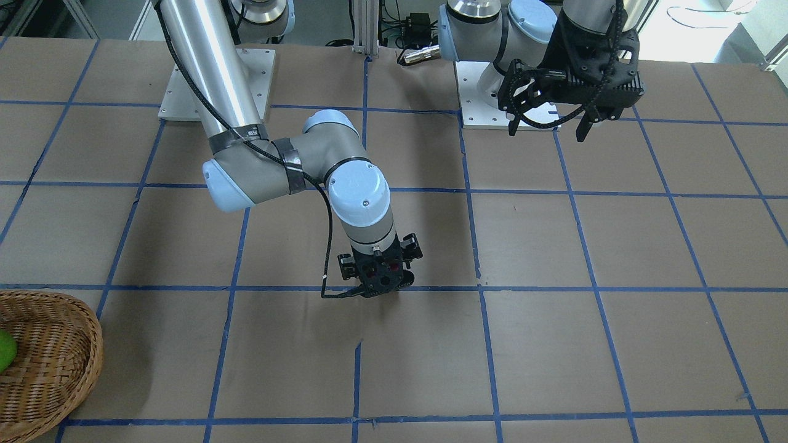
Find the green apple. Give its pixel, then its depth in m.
(8, 347), 0.717 m
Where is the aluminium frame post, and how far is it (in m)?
(366, 12), 1.090 m
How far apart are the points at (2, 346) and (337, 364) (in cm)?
54.7
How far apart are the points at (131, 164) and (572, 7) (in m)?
0.96
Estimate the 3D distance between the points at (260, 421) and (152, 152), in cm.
65.8
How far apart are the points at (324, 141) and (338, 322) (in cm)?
37.5
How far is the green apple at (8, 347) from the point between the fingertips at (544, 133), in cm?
92.1
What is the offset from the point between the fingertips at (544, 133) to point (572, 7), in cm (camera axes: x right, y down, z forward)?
-2.9, -8.9, -16.4
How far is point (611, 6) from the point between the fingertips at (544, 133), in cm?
20.2
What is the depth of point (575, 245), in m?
0.92
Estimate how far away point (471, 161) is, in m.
1.03
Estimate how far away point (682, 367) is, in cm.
80.5
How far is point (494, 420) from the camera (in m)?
0.74
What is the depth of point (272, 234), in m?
0.90
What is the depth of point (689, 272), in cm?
90.2
